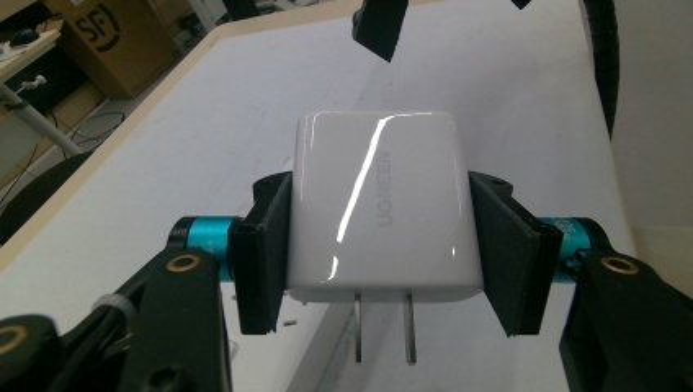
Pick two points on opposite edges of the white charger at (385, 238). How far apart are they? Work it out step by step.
Real size ~ 4.0 cm
Edge pixels: (290, 238), (476, 238)
Size in the image = 476 - 290 = 186 px
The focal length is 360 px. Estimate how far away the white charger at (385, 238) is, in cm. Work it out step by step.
Distance from the camera = focal length * real size / size in the image = 360 * 4.0 / 186 = 7.7 cm
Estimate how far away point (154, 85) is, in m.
2.294
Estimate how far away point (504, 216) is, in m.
0.068
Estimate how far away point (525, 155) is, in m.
0.250
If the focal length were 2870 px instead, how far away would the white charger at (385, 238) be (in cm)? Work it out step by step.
Distance from the camera = focal length * real size / size in the image = 2870 * 4.0 / 186 = 61.7 cm
